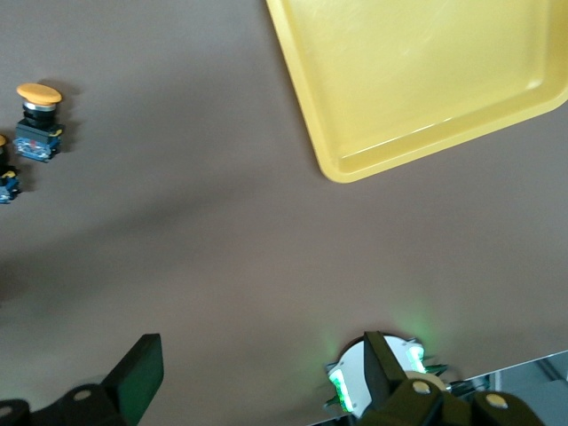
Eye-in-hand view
**From the gripper, is the yellow-capped button at 36,93 toward the left or right edge of the image?**
Left

**After the gripper moves 11 centimeters in its pointing direction, are the fingertips beyond the point level with the yellow-capped button at 36,93?**
No

**Which way, left or right, should the yellow tray at 401,80 be dragged across the image to reach the yellow-capped button at 36,93?**
Left

**If the gripper travels 10 centimeters the way it's pointing, do its fingertips stop short of the point level with the yellow tray at 401,80?**
Yes

